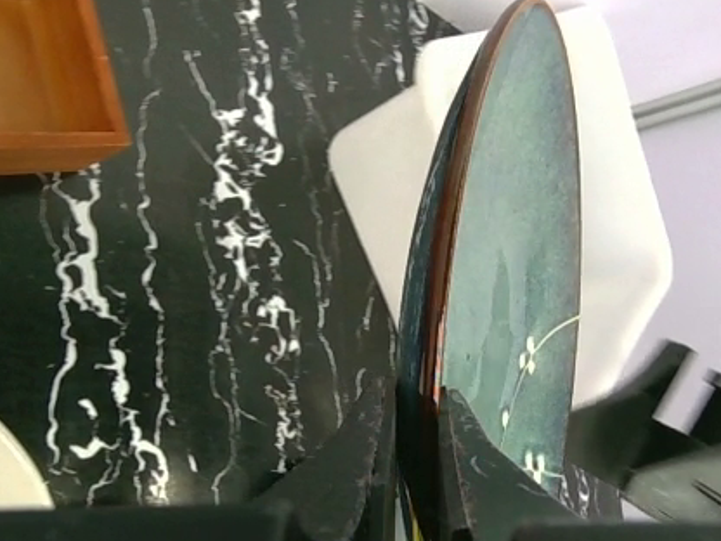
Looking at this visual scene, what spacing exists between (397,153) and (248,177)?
0.10m

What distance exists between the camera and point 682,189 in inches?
34.85

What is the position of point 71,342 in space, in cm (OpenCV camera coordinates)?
(-14.5, 3.7, 35.5)

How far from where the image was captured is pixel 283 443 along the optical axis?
44.3cm

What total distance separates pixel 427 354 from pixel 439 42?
35.6 cm

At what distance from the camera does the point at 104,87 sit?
34.1 centimetres

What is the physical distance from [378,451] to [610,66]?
2.243ft

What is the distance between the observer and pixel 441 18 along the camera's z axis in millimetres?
698

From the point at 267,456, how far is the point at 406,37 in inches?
16.12

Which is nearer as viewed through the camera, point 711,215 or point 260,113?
point 260,113

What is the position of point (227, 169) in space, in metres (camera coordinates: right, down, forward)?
(-0.084, -0.065, 0.453)

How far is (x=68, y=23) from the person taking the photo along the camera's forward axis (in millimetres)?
349

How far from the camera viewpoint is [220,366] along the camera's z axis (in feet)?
1.37

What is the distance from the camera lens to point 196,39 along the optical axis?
454mm

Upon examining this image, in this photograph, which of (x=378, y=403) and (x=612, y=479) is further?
(x=612, y=479)

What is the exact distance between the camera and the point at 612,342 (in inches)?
24.02

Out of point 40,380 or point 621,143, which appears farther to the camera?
point 621,143

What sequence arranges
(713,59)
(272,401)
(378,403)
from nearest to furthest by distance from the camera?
(378,403), (272,401), (713,59)

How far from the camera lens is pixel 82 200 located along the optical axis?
0.37 metres

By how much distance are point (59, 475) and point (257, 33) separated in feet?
1.04

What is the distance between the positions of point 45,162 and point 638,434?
0.36m

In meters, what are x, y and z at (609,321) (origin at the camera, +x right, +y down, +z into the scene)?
(0.249, 0.051, 0.654)

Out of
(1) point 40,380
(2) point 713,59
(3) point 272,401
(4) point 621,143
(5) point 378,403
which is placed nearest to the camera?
(5) point 378,403
